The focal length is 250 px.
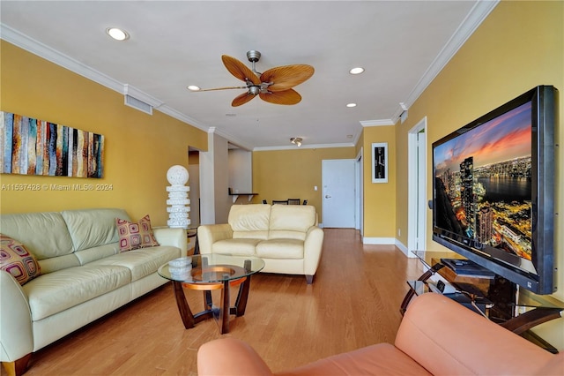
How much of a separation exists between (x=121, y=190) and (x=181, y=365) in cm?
256

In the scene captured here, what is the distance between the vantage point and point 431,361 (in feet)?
2.99

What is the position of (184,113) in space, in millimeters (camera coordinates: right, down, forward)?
(-1737, -1328, 4426)

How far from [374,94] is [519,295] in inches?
118

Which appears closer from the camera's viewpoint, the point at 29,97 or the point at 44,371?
the point at 44,371

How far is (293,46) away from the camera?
2.40 meters

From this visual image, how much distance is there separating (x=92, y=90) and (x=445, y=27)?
3.75 meters

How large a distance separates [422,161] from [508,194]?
9.38 feet

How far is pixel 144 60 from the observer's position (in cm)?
266

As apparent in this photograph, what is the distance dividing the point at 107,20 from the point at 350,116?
382cm

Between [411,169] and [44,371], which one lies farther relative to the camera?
[411,169]

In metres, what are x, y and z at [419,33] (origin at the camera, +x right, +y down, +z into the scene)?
(1.23, -1.38, 2.21)

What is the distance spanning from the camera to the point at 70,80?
2695 mm

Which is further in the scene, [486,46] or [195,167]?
[195,167]

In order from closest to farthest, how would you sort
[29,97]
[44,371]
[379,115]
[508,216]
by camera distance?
[508,216] → [44,371] → [29,97] → [379,115]

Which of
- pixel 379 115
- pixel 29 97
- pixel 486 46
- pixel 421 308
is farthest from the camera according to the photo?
pixel 379 115

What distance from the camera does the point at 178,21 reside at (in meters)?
2.05

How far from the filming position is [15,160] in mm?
2197

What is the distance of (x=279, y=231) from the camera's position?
3609mm

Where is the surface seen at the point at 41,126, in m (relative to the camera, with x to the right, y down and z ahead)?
(-2.31, -0.59, 2.39)

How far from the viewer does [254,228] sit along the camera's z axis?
3727 mm

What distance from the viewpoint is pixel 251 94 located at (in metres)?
2.53

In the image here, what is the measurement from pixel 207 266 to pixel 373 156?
3.99 metres
